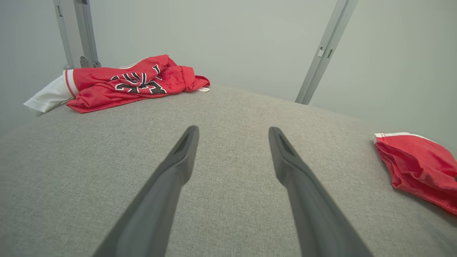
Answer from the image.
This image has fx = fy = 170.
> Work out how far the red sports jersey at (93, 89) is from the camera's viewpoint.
About 316 millimeters
